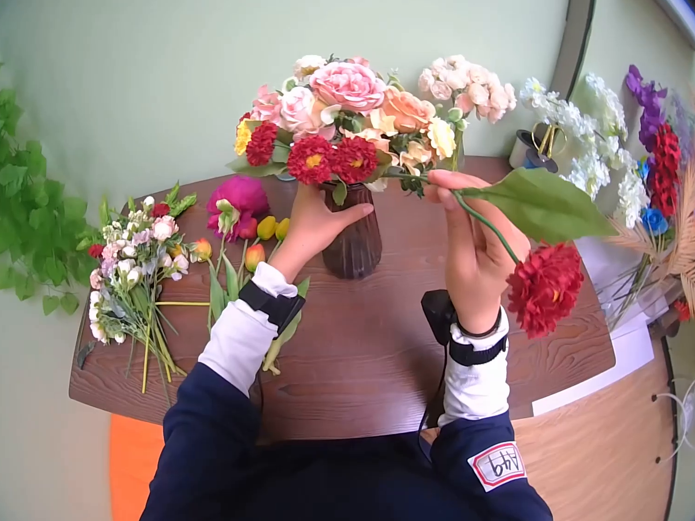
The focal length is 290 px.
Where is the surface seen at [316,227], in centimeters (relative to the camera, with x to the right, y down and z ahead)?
(-3.6, -3.9, 33.0)

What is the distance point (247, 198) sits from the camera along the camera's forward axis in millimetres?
527

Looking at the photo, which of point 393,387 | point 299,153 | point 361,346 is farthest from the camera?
point 361,346

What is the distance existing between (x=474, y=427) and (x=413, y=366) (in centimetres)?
15.1

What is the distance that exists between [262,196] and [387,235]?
26.4cm

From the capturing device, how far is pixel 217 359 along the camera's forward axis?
269mm

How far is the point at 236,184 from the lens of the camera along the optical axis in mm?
528

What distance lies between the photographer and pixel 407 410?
363 mm

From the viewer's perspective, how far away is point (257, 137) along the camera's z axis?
0.742 ft

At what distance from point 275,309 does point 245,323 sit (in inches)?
1.59

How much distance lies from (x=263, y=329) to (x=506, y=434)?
31.9cm

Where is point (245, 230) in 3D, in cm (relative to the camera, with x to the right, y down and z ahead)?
(-19.5, -5.9, 52.4)

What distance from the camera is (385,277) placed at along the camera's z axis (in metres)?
0.495

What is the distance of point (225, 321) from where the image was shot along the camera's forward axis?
0.290 metres

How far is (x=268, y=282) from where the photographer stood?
306mm

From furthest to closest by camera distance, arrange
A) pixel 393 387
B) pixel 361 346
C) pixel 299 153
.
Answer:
1. pixel 361 346
2. pixel 393 387
3. pixel 299 153

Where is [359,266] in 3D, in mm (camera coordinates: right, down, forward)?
(19, 10, 456)

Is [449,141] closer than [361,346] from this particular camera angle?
Yes

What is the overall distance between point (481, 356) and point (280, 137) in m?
0.295

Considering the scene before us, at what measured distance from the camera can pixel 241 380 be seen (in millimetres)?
278

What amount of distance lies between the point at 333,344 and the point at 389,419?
0.146 m

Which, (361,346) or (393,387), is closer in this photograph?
(393,387)
